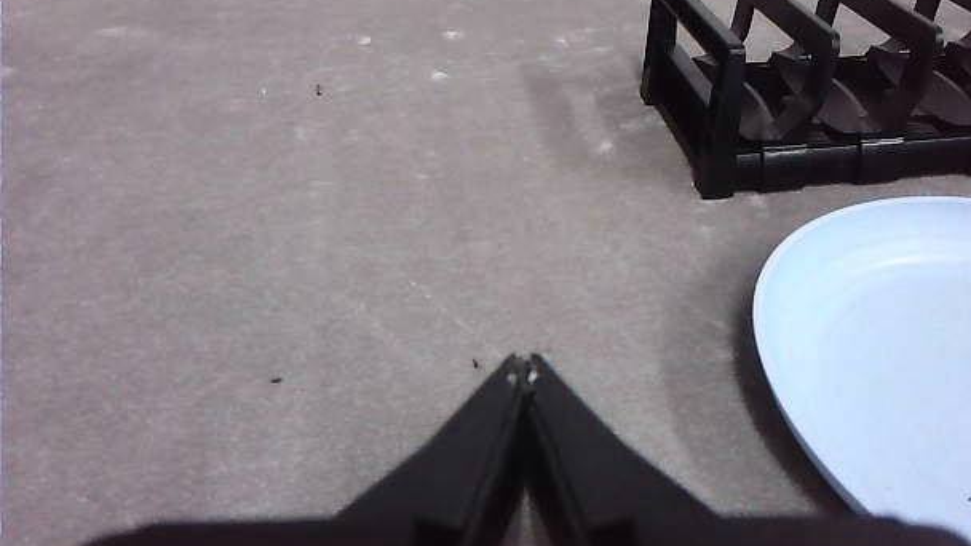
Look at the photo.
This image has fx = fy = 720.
distance gripper fingertips→the blue plate at 911,358? Round it. Tell me briefly.
Answer: That's about 20 centimeters.
